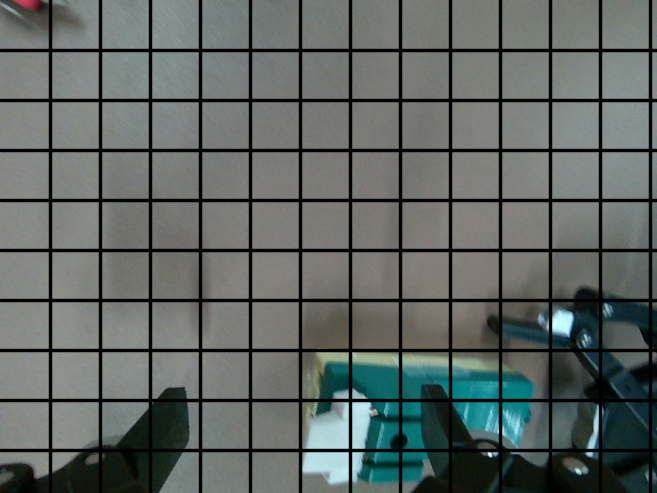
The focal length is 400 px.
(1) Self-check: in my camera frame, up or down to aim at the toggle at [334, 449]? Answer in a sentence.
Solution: Move the hand down.
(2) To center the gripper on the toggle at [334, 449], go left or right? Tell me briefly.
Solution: From what I can see, right.
